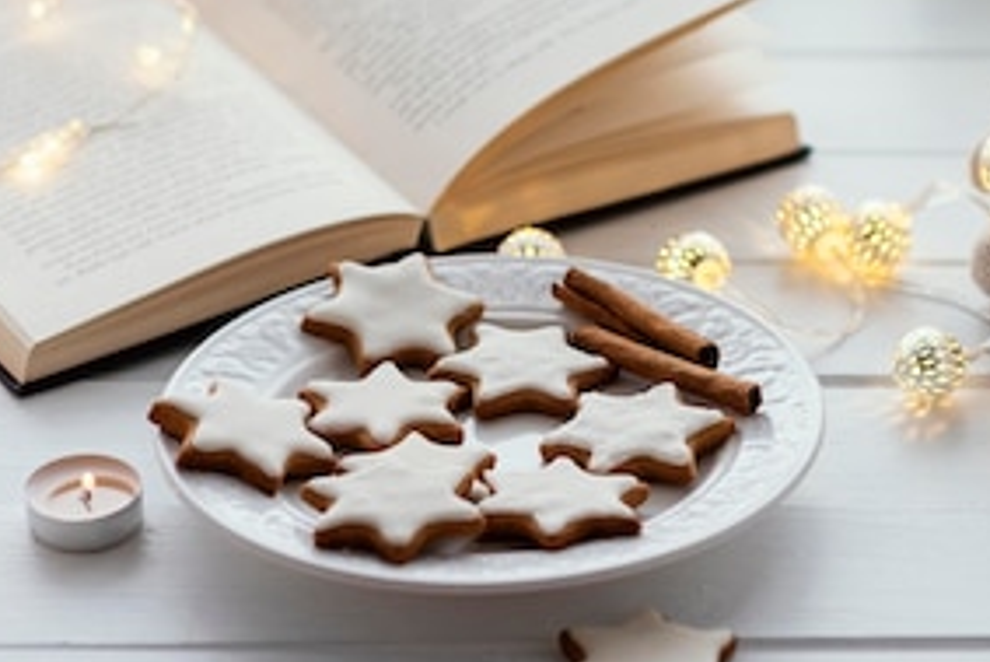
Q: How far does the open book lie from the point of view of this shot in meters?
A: 1.77 m
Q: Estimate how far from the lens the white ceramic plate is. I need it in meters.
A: 1.55 m
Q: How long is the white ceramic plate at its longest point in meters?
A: 0.22 m
